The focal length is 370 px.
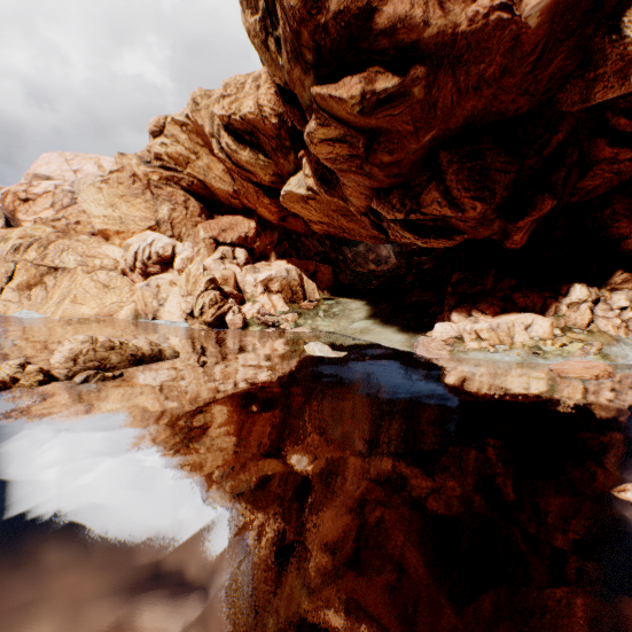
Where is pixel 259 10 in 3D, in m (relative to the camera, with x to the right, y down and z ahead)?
(-3.95, -21.19, 26.01)

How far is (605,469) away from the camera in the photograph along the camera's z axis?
13.8 metres

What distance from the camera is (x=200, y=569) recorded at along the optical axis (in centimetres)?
866

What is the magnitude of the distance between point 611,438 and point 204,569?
17.7 metres

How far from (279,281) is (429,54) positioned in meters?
34.7

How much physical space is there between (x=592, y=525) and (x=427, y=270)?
165ft

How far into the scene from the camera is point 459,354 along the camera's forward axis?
33087mm

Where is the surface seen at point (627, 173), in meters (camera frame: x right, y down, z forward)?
(28.55, -13.00, 34.34)

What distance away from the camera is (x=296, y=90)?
27206mm

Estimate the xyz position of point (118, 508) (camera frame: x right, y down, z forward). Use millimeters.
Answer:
(-5954, 5807, 10835)

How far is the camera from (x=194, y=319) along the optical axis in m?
47.1

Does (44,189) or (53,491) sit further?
(44,189)

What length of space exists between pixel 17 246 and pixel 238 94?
47625 millimetres

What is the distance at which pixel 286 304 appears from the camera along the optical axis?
5350 centimetres

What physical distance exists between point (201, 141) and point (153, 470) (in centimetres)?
5417

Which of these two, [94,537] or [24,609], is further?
[94,537]

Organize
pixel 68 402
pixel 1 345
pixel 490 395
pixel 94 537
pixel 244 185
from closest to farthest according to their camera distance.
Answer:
pixel 94 537 < pixel 68 402 < pixel 490 395 < pixel 1 345 < pixel 244 185

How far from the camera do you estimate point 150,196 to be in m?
65.1

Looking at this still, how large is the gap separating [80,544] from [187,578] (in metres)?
3.30

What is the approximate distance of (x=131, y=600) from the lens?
7.77m

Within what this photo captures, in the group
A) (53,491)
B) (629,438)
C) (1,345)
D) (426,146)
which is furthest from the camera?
(1,345)

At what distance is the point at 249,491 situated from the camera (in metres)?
11.9

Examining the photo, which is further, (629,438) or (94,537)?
(629,438)
